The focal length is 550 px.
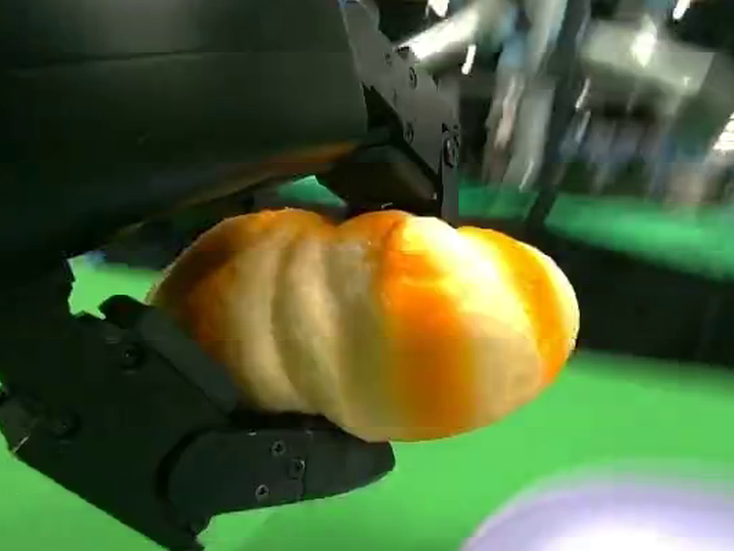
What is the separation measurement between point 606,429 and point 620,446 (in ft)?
0.062

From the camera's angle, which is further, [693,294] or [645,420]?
[693,294]

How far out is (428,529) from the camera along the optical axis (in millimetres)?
195

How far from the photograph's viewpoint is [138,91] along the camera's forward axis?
0.063m

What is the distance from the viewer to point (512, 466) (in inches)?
9.54

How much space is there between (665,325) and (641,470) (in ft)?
1.795

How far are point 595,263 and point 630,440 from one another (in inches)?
20.58

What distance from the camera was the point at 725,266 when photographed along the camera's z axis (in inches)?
26.94

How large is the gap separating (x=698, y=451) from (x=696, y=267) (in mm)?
514

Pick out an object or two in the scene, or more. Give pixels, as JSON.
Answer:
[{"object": "bread", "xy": [371, 320]}]

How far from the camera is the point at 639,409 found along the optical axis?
1.025 ft

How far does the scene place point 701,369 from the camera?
27.41 inches

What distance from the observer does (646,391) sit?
340mm

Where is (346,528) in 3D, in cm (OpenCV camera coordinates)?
(-0.7, 9.2, 19.3)

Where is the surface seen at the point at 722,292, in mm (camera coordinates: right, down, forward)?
(457, 22, 682)

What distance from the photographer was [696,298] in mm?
696
